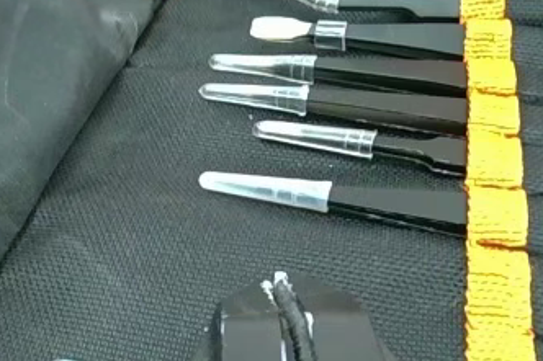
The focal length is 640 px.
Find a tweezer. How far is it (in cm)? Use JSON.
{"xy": [401, 111], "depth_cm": 13.4}
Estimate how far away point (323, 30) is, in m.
0.155
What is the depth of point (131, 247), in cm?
12.1
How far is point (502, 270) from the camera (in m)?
0.106
